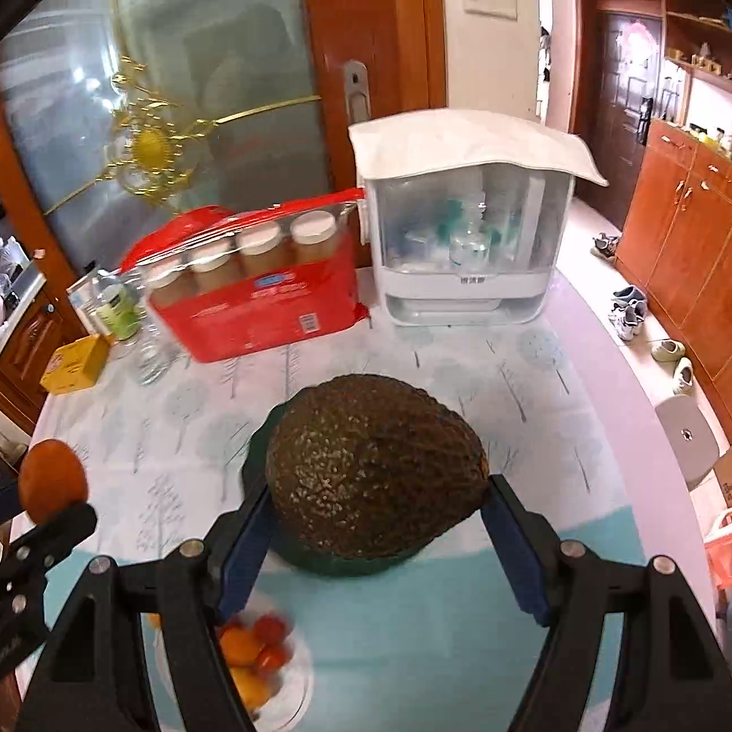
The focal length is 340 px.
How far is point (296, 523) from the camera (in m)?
0.093
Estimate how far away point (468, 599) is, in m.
0.295
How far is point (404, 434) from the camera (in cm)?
9.4
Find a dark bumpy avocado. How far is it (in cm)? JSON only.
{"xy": [372, 468], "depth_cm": 8.9}
